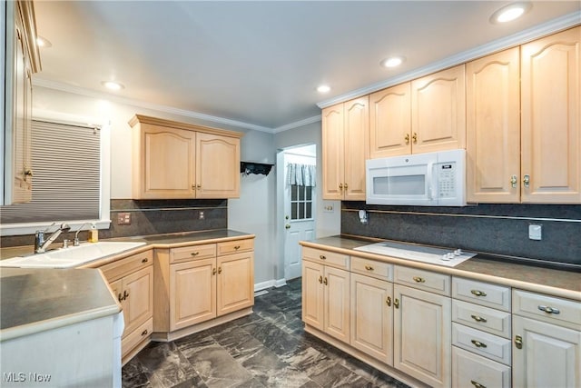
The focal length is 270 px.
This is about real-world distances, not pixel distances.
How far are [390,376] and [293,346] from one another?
86cm

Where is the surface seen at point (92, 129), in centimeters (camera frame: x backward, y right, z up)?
(-271, -196, 64)

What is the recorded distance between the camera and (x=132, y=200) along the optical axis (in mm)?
2961

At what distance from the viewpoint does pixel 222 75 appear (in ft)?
7.77

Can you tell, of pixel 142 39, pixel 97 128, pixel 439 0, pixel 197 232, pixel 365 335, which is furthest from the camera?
pixel 197 232

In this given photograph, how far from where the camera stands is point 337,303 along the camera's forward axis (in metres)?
2.50

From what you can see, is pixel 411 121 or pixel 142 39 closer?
pixel 142 39

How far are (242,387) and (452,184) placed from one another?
213cm

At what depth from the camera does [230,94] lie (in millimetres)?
2793

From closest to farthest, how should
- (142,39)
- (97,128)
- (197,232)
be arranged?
1. (142,39)
2. (97,128)
3. (197,232)

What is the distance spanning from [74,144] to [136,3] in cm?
176

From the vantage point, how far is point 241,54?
201 centimetres

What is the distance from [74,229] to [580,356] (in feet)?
12.2

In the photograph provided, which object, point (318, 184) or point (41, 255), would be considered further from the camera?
point (318, 184)

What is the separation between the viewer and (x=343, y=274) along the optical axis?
8.00ft

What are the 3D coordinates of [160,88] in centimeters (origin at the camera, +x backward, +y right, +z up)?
(-266, -127, 102)

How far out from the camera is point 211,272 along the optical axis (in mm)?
2900

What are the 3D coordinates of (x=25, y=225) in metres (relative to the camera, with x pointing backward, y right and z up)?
(-2.34, -2.26, -0.27)

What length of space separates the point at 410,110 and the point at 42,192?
3.27 m

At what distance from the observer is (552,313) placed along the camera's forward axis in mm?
1426

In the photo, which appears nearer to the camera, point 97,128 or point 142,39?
point 142,39

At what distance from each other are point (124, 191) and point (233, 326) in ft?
6.10

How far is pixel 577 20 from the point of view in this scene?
157 cm
